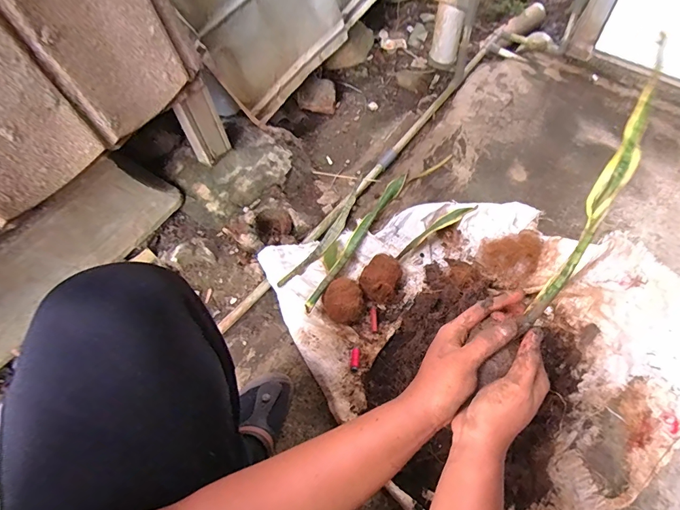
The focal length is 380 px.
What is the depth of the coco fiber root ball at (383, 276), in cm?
85.2
